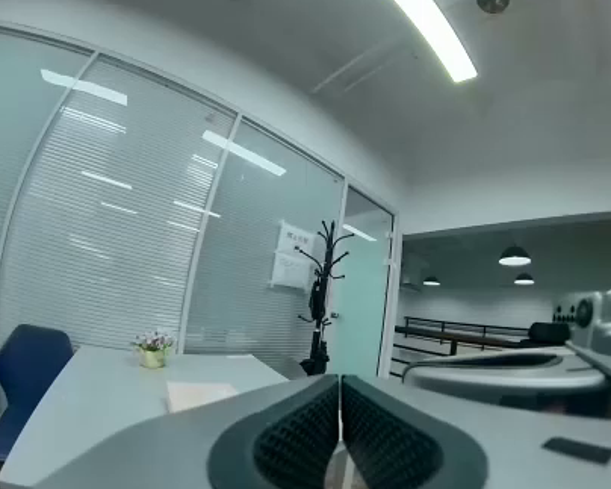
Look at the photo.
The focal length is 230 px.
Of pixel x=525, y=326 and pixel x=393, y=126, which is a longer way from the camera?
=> pixel x=525, y=326
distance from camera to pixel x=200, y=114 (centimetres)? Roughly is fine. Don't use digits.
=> one hundred thirty-nine centimetres
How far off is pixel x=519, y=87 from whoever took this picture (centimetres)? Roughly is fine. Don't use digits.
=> one hundred forty-nine centimetres
